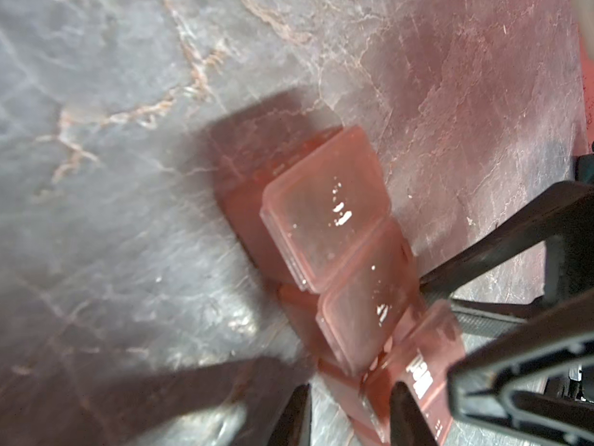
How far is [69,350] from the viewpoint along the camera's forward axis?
0.240 feet

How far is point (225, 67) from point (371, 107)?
0.059 meters

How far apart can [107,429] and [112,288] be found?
0.028m

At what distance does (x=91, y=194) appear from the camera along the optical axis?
7.5 cm

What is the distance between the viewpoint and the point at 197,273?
87 mm

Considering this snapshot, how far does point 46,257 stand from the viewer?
71mm

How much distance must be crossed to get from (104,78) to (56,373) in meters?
0.056

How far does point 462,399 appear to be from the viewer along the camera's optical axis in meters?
0.081

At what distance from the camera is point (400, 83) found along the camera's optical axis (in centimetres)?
13.6

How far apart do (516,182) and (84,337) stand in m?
0.264

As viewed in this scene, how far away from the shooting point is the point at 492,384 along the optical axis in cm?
7.8

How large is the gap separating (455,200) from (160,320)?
148mm

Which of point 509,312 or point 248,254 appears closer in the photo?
point 248,254

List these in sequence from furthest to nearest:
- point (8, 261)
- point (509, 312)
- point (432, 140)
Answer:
point (432, 140) > point (509, 312) > point (8, 261)

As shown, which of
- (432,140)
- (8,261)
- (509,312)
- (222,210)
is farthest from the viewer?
(432,140)

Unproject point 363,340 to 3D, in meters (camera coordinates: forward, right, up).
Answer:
(0.089, 0.019, -0.030)

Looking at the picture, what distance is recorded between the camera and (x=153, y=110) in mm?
81

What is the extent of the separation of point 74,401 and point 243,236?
45 mm

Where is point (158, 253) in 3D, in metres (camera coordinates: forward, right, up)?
(0.082, -0.031, -0.007)

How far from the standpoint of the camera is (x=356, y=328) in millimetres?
87

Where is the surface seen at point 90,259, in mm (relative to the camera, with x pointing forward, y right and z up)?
(75, -41, -7)

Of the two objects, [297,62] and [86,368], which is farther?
[297,62]
